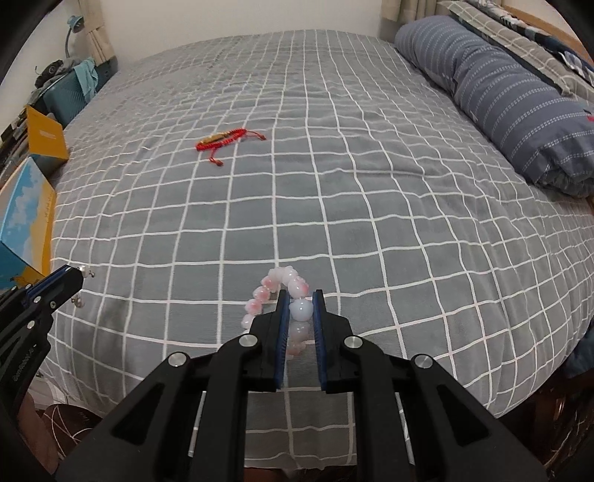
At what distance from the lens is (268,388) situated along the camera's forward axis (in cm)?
6.1

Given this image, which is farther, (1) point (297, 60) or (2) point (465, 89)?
(1) point (297, 60)

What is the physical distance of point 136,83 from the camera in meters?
0.587

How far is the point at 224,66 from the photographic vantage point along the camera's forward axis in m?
0.558

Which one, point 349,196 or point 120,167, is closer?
point 349,196

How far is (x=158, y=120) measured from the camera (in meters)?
0.359

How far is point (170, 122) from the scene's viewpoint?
34.9 centimetres

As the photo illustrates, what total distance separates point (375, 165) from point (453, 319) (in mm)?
199

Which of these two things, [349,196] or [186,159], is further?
[186,159]

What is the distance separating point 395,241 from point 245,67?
684mm

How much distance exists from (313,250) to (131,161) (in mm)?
329

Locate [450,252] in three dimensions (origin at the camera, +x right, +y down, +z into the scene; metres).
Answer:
(0.155, 0.012, 0.204)

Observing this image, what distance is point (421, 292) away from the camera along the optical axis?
0.596 feet

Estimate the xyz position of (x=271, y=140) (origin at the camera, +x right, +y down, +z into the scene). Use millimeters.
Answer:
(-43, -138, 290)

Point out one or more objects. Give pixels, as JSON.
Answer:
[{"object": "pink bead bracelet", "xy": [301, 310]}]

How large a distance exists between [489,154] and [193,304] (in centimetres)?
51.4

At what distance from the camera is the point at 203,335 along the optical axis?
0.156 meters

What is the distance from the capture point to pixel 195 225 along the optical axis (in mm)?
213
